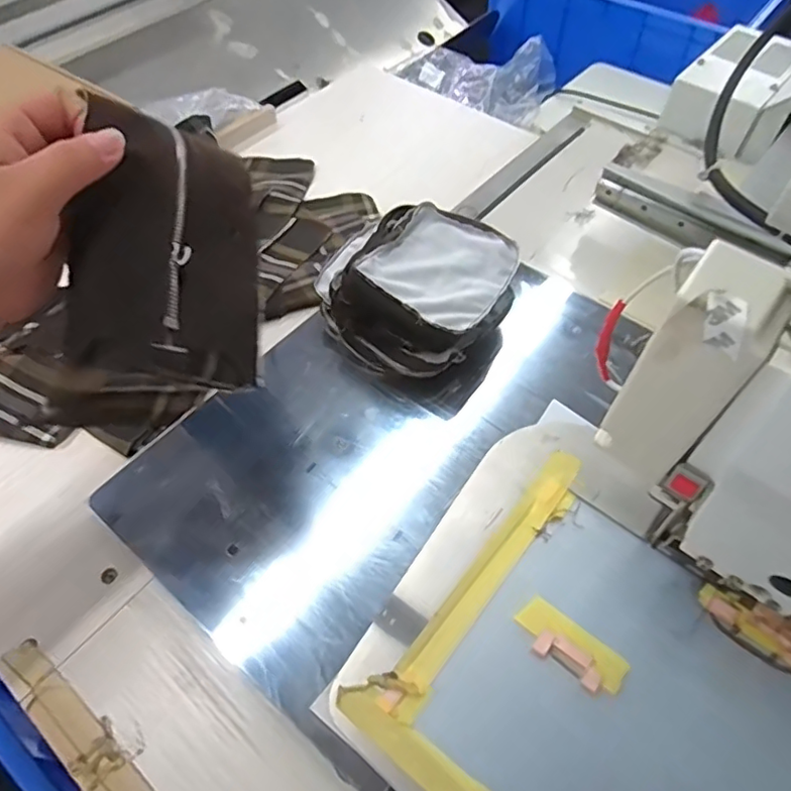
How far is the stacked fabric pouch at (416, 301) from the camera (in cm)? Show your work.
Edge pixels: (487, 224), (354, 357)
Physical span ≈ 17.3 cm
Apparent span = √((487 − 354)² + (357 − 224)²) = 188 px
Focal length ≈ 590 px
Depth = focal length × physical span / apparent span = 590 × 17.3 / 188 = 54.3 cm
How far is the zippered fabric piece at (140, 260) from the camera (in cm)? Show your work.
Edge pixels: (114, 99), (88, 427)
Physical span ≈ 19.2 cm
Apparent span = √((114 − 88)² + (427 − 99)²) = 329 px
Depth = focal length × physical span / apparent span = 590 × 19.2 / 329 = 34.4 cm
